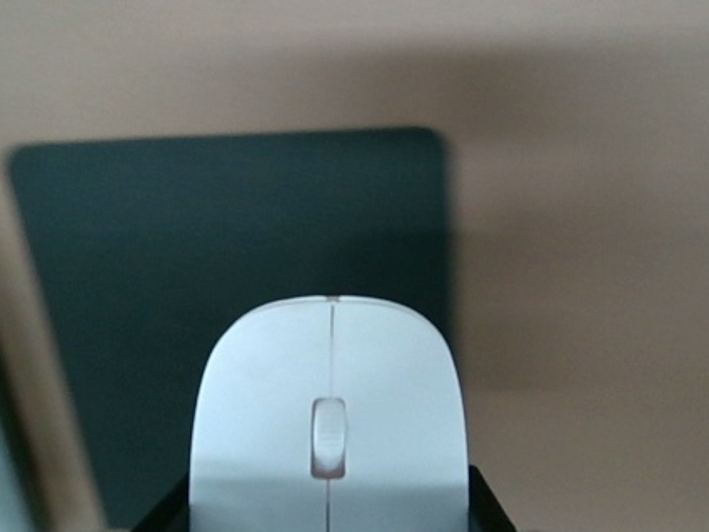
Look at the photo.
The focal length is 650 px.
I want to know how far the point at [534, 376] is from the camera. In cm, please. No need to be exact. The camera sees the point at [534, 376] at a depth of 25 cm.
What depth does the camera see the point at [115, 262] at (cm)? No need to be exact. The camera is separated from the point at [115, 262] by 25 cm.
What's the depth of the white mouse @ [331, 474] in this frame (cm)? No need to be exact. The white mouse @ [331, 474] lies at roughly 14 cm from the camera.
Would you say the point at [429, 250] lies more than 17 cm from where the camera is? yes
